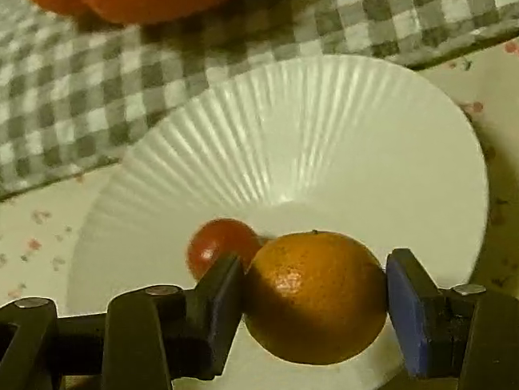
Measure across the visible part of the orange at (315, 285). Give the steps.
True size: about 3.0 cm
Opposite edges: (315, 231), (315, 365)
Apparent size = 365 - 231 = 134 px
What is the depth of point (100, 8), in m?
0.36
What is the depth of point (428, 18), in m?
0.34
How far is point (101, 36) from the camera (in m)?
0.41
